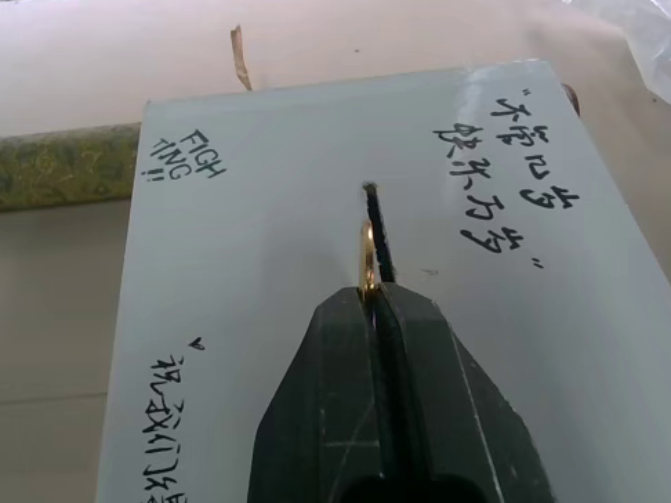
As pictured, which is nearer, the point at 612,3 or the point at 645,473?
the point at 645,473

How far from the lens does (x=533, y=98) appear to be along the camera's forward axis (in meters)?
0.146

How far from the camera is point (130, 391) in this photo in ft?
0.355

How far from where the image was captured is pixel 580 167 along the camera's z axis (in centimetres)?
13.3

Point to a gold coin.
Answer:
(367,261)

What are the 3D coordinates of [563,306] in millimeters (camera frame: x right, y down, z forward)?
(48, 12, 116)

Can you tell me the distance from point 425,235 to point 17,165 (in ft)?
0.900

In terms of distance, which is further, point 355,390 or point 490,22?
point 490,22

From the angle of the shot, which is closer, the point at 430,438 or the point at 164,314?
the point at 430,438

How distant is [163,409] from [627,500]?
85 millimetres

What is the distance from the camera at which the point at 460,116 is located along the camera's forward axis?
14.6 centimetres

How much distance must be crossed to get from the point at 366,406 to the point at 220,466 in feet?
0.153

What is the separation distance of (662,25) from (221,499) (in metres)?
0.360

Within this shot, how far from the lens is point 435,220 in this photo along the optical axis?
0.129 m

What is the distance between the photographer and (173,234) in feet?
0.432

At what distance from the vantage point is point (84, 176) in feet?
1.022

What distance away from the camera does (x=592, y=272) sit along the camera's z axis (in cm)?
12.0

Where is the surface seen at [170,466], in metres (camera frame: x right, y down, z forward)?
(-0.030, 0.040, 0.098)
